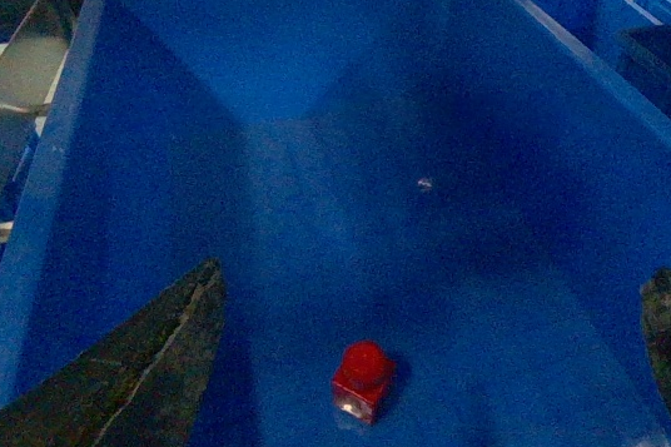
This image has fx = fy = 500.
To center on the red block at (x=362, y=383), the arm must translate left.
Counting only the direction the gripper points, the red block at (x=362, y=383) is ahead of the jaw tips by 0.11 metres.
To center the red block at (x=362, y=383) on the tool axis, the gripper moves 0.03 metres to the left and 0.19 metres down.
